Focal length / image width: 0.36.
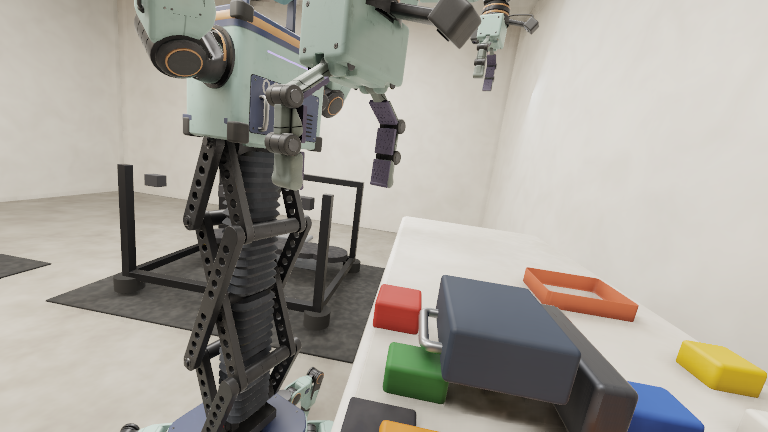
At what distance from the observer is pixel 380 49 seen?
0.763ft

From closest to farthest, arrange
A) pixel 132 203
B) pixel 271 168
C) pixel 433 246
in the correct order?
pixel 271 168 → pixel 433 246 → pixel 132 203

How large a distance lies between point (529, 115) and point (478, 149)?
50.93 inches

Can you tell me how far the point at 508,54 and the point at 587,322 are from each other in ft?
15.37

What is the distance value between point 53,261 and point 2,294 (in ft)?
1.99

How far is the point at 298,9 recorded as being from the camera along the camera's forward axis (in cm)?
459.2

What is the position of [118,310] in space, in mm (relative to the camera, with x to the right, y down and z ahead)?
(-1754, 624, 1956)

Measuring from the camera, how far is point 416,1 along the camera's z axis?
31.71 inches

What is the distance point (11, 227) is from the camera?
3117mm

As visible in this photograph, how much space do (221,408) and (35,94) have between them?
5874 mm

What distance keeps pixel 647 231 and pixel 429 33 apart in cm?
414.4

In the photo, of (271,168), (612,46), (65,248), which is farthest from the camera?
(65,248)

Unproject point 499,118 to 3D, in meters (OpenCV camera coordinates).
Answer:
(1.762, -1.488, 4.516)

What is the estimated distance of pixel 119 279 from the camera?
2100 mm

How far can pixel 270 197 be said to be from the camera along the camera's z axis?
2.726 feet

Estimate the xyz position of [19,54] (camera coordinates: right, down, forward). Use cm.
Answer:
(-475.9, -210.9, 386.4)

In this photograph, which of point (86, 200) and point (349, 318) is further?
point (86, 200)

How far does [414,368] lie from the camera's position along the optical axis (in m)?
0.41

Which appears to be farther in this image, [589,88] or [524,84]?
[524,84]

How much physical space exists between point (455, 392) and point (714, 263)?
51.49 inches

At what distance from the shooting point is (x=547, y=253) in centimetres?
130.9

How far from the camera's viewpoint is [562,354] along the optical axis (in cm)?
35.9

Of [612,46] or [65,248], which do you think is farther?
[65,248]
